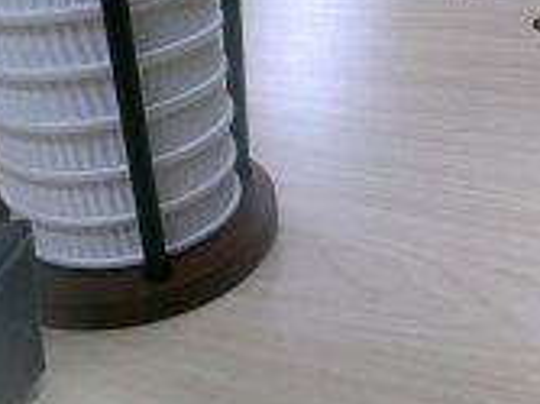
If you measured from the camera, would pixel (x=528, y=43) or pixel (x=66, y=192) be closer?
pixel (x=66, y=192)
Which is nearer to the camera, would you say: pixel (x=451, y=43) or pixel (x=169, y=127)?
pixel (x=169, y=127)
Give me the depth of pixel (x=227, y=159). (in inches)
8.8
